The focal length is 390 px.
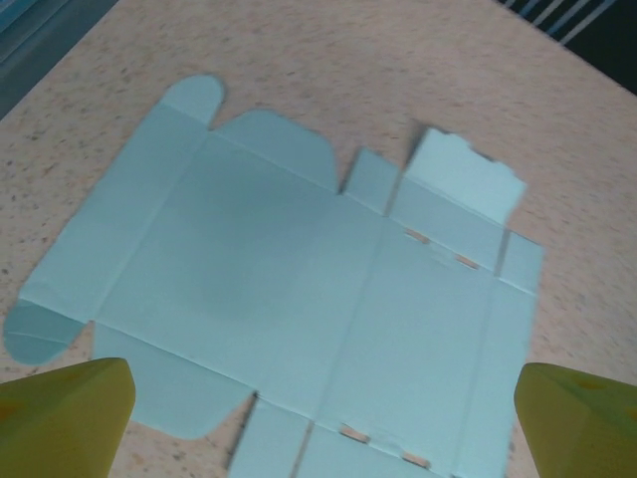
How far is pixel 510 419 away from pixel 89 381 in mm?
286

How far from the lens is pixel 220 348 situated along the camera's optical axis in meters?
0.233

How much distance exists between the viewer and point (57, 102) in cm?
24.5

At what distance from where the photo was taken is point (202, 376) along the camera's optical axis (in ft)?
0.741

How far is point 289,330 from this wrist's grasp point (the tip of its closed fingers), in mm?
158

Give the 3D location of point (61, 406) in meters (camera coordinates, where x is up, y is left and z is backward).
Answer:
(-0.031, 0.047, -0.070)

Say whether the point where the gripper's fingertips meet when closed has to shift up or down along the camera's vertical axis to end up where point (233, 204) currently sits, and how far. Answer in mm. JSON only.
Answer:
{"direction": "up", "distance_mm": 57}

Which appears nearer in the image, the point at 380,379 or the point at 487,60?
the point at 380,379

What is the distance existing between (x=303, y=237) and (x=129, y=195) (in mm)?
114

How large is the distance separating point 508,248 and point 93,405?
0.314 m

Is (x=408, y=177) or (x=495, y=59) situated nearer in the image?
(x=408, y=177)

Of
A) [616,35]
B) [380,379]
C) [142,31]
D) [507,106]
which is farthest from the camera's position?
[616,35]

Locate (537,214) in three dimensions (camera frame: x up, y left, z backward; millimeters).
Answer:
(21, -193, -338)

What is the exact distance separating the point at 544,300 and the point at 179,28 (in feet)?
1.167

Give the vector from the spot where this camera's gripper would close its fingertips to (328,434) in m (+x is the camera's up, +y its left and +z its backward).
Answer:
(-0.086, -0.005, -0.144)

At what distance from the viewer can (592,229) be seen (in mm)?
352

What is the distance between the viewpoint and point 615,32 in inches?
15.31

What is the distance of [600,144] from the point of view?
38.9 cm

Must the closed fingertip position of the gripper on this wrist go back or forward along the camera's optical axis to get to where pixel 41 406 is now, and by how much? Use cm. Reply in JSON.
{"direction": "back", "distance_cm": 2.5}

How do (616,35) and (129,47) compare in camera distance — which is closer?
(129,47)

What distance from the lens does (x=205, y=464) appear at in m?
0.214

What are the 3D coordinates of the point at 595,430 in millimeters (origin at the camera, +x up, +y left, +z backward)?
(-34, -49, -68)

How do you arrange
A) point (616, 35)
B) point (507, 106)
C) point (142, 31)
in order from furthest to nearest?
1. point (616, 35)
2. point (507, 106)
3. point (142, 31)

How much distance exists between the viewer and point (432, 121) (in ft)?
1.089

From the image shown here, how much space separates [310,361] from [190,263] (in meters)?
0.098

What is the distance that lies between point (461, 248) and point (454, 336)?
0.069m

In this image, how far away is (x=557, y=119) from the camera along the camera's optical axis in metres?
0.381
